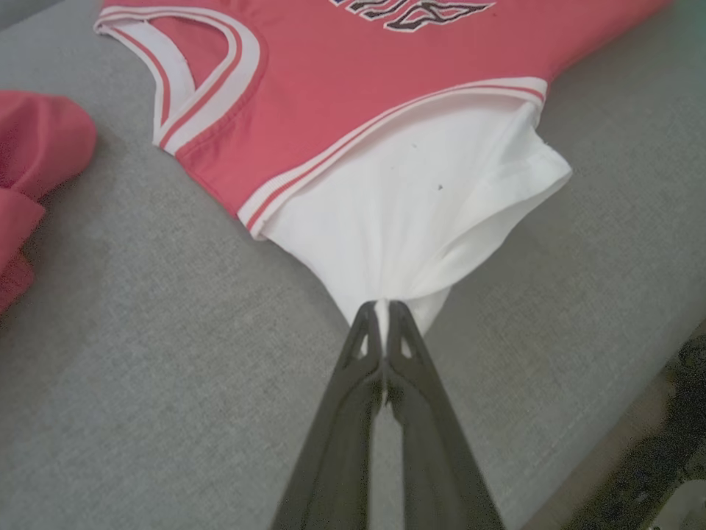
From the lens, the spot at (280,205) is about 0.168 metres away.
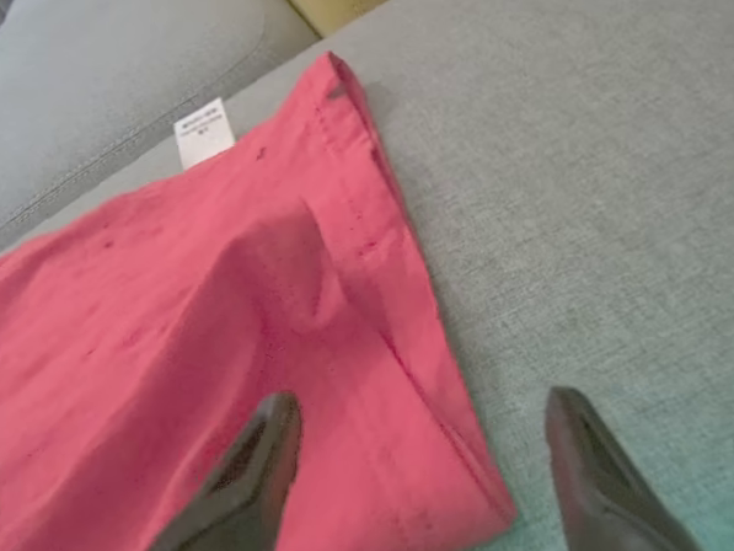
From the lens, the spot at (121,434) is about 0.144 metres away.
